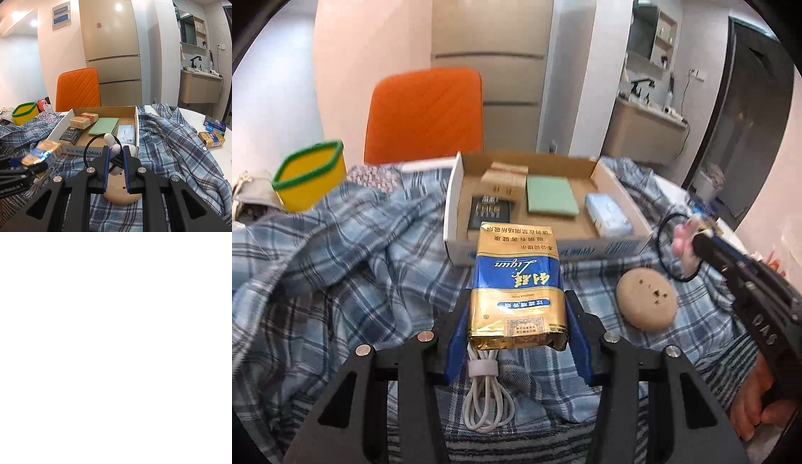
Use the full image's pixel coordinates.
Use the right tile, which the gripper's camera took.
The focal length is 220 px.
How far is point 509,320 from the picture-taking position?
9.6 cm

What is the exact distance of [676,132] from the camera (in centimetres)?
121.6

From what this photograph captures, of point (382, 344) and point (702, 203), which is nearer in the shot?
point (382, 344)

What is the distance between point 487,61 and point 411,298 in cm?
96.3

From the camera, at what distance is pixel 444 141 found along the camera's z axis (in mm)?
536

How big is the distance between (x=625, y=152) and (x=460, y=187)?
1.42m

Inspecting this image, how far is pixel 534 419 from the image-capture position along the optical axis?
0.13m

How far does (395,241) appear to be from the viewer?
231 mm

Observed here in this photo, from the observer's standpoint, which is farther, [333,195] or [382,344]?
[333,195]

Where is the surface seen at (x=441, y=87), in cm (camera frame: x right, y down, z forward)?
(-19.6, -40.0, 45.5)

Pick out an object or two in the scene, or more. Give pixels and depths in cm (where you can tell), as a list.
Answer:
- cardboard box (453, 214)
- orange chair (424, 113): 49.2 cm
- coiled white cable (486, 399)

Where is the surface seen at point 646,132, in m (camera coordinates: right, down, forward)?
(0.903, -0.731, 1.194)

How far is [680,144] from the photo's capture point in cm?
132.0

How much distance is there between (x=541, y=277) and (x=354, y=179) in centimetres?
32.7

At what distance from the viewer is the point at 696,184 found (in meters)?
1.65

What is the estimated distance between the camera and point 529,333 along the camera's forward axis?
9.1 cm

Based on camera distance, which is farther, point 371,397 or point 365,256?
point 365,256

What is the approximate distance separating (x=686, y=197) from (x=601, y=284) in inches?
15.47
